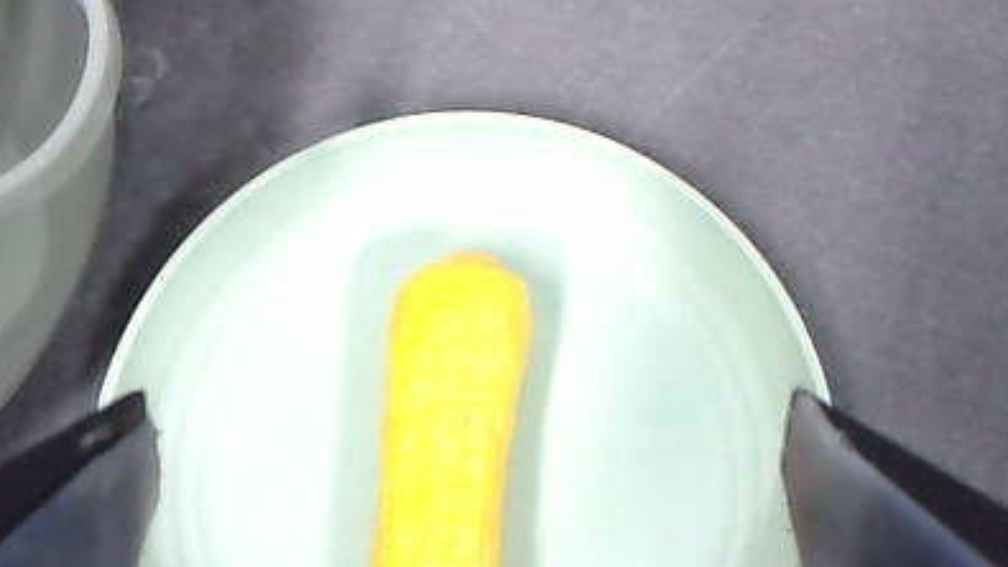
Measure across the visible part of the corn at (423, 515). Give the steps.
True size ~ 3.4 cm
Opposite edges: (375, 510), (504, 525)
Size in pixels = sqrt((504 - 375)**2 + (525 - 510)**2) = 130 px
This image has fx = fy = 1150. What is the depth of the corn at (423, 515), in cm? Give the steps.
Depth = focal length * true size / size in pixels = 1150 * 3.4 / 130 = 30.1 cm
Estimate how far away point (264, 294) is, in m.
0.347
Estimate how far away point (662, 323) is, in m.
0.343
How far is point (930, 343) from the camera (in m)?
0.345
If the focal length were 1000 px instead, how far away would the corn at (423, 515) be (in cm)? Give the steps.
Depth = focal length * true size / size in pixels = 1000 * 3.4 / 130 = 26.2 cm
